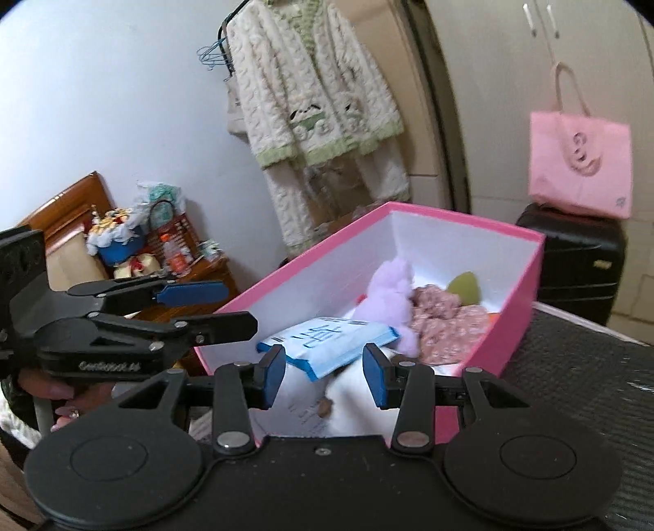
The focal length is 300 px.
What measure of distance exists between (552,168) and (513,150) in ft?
0.595

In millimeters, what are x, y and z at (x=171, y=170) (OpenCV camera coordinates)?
(-694, -521, 1208)

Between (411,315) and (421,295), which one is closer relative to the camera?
(411,315)

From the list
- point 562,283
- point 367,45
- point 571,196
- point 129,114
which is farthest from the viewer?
point 129,114

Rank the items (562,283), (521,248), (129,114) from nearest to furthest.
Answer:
(521,248), (562,283), (129,114)

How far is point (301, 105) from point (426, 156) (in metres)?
0.549

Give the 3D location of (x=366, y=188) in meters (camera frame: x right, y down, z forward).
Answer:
(0.195, -0.431, 1.318)

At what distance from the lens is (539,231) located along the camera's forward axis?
0.662 meters

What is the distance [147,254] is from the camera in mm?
1092

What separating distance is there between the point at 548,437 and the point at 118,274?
4.291 feet

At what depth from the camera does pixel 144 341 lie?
13.3 centimetres

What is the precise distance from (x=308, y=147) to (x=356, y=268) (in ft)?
2.197

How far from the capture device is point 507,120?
705 mm

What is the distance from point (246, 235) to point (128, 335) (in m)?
1.465

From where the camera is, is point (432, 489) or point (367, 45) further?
point (367, 45)

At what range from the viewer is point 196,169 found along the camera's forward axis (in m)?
1.286

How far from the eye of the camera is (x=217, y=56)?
1.014 metres

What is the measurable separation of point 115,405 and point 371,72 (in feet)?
3.772

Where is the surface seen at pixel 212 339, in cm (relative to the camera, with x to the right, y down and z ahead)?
(-6.3, 3.2, 16.4)

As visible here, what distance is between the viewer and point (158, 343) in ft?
0.439

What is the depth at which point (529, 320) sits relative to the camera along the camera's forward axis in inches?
11.05

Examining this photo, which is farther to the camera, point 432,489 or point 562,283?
point 562,283

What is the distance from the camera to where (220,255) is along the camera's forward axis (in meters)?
1.126
